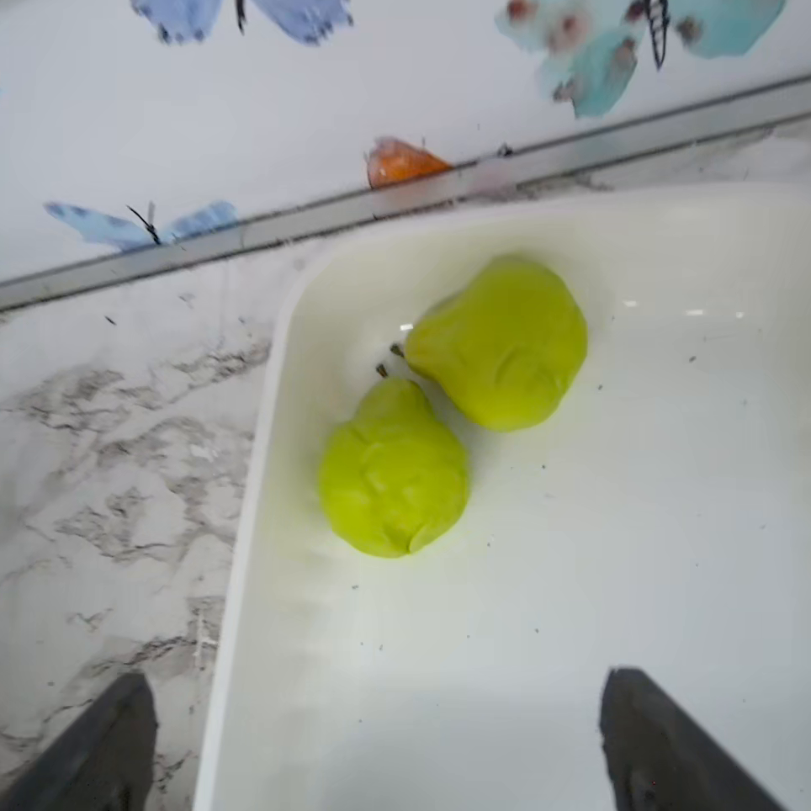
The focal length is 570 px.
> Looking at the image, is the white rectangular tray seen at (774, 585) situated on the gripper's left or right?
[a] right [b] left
[a] right
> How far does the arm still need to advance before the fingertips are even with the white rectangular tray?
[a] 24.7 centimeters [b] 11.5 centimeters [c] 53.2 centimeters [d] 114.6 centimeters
[b] 11.5 centimeters
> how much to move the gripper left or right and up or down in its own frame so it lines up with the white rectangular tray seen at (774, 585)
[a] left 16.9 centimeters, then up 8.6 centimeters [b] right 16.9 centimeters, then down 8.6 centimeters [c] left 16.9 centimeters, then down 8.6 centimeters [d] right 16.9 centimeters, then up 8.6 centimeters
[b] right 16.9 centimeters, then down 8.6 centimeters
